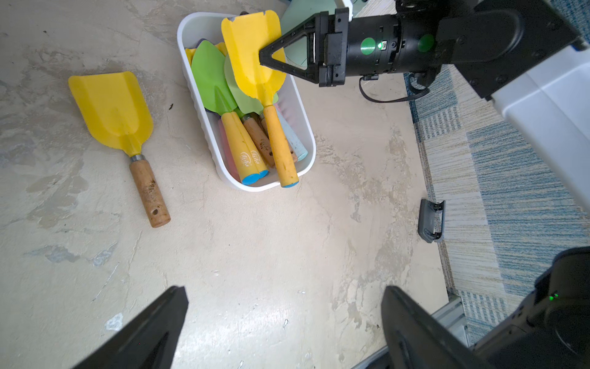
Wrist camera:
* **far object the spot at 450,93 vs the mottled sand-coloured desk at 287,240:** spot at 450,93
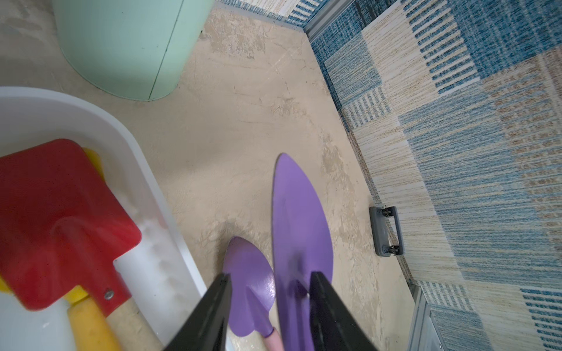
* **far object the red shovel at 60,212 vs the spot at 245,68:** spot at 245,68
